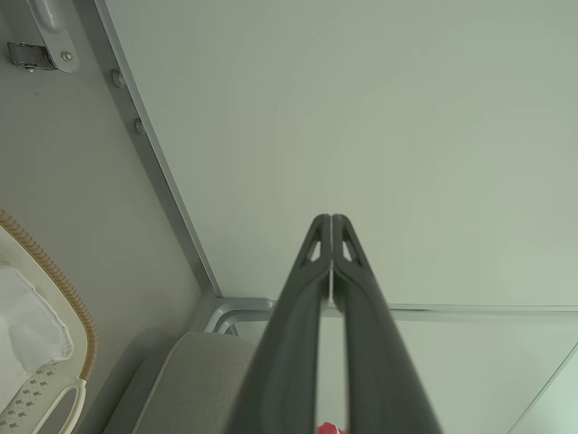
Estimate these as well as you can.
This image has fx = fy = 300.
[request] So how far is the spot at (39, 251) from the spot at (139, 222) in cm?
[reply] 37.0 cm
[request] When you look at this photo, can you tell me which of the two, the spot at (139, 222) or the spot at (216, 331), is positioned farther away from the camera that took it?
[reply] The spot at (216, 331)
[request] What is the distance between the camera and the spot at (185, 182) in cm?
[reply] 72.3 cm
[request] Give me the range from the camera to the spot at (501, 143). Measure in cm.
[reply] 50.5 cm
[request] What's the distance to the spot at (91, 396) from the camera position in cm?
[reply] 60.6 cm
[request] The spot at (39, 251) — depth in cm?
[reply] 37.1 cm
